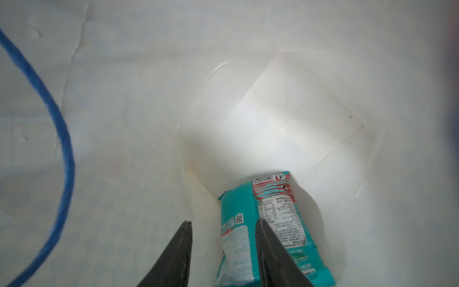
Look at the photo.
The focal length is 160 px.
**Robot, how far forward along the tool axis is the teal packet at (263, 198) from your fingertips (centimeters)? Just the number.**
10.8

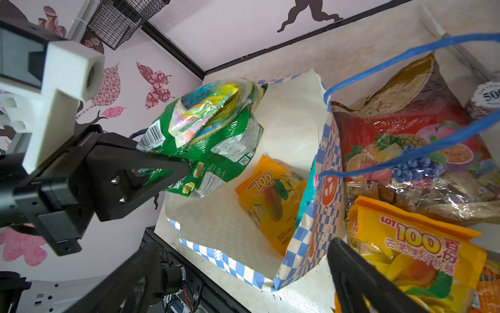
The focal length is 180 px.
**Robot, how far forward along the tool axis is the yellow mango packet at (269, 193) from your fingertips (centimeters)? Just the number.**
24.7

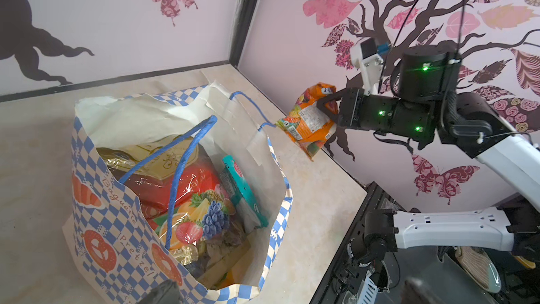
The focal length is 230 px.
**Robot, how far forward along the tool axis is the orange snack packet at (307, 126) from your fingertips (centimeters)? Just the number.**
37.7

